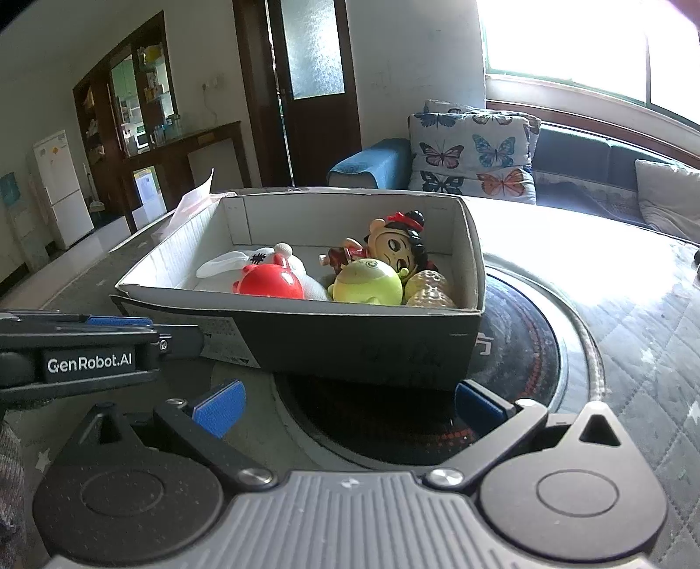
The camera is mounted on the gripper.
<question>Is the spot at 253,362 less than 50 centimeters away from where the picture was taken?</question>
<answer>yes</answer>
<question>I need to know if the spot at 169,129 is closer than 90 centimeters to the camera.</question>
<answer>no</answer>
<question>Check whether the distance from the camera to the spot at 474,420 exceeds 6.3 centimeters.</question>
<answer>yes</answer>
